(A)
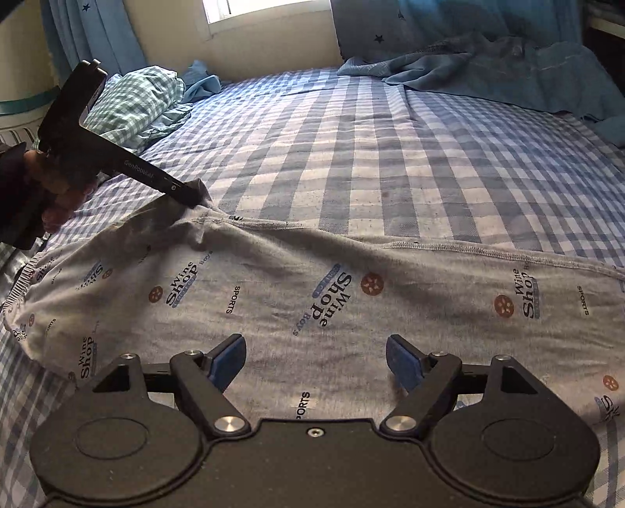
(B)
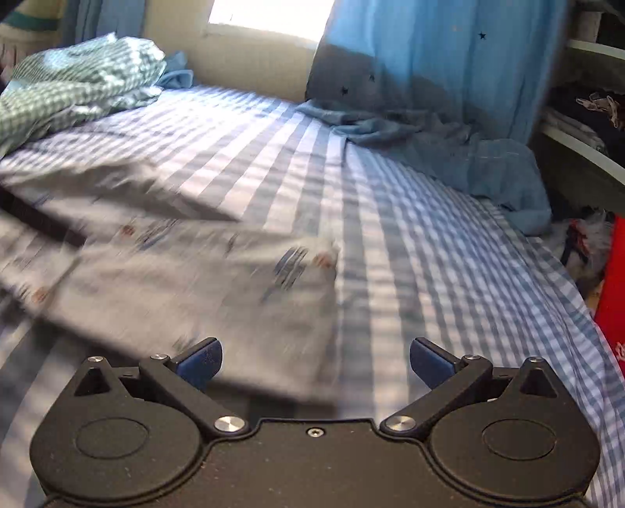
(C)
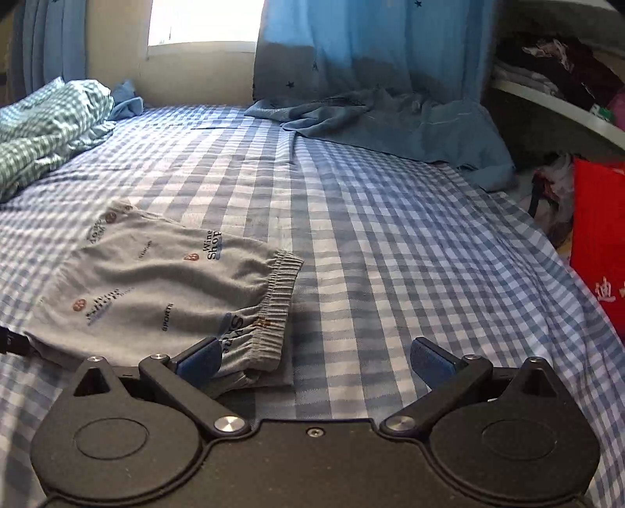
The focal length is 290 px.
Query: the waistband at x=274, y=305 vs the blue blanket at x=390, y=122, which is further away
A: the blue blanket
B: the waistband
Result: A
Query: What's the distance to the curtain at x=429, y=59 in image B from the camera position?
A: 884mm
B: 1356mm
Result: A
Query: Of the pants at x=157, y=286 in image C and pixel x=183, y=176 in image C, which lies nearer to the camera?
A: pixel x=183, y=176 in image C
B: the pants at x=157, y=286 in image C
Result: B
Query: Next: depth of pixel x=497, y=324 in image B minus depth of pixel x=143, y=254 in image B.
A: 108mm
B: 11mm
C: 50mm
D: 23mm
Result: A
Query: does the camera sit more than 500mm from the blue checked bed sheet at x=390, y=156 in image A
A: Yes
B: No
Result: B
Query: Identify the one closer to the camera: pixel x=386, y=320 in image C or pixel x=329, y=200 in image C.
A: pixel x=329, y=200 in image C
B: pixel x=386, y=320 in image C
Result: B
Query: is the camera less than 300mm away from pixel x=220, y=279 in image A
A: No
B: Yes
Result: B
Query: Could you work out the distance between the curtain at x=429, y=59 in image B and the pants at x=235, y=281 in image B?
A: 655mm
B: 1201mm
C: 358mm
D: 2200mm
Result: B
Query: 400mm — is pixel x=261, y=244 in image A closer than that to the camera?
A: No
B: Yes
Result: B
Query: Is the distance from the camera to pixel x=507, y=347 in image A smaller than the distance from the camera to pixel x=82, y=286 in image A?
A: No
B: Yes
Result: B
